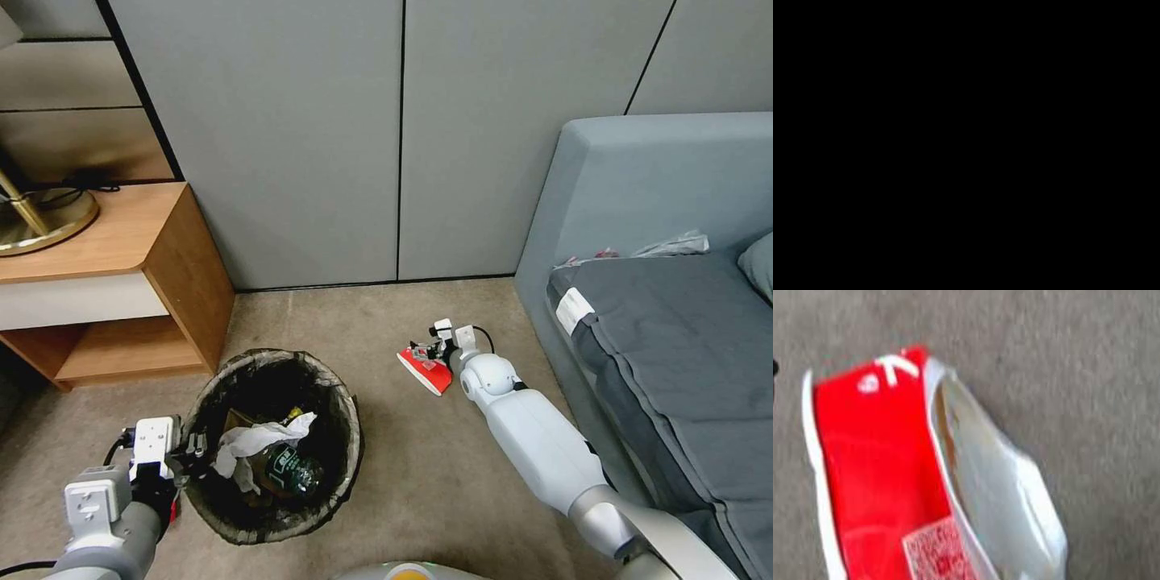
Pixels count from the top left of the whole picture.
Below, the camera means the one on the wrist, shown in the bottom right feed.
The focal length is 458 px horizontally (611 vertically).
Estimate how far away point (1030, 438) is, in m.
0.206
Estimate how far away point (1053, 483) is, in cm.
19.8
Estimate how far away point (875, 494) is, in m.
0.174
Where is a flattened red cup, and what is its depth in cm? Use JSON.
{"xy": [907, 522], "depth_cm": 16.9}
